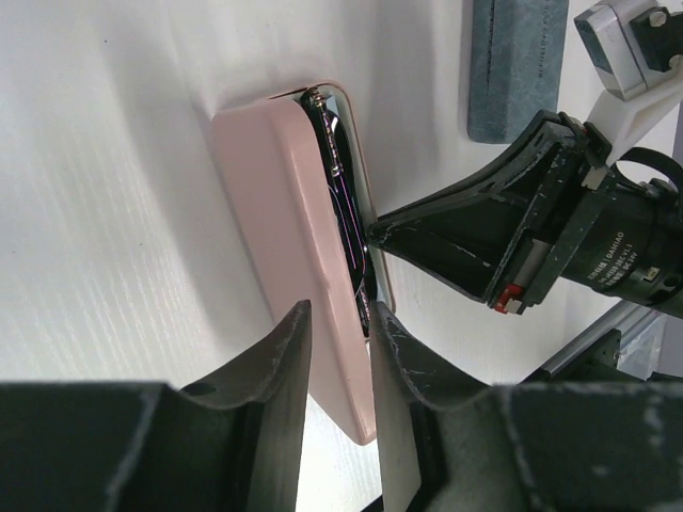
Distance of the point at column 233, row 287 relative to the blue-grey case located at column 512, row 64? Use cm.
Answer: around 22.8 centimetres
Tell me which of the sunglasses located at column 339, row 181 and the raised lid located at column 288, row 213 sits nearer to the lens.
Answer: the raised lid
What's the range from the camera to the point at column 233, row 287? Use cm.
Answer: around 22.6 centimetres
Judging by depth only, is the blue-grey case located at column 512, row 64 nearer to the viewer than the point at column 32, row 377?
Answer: nope
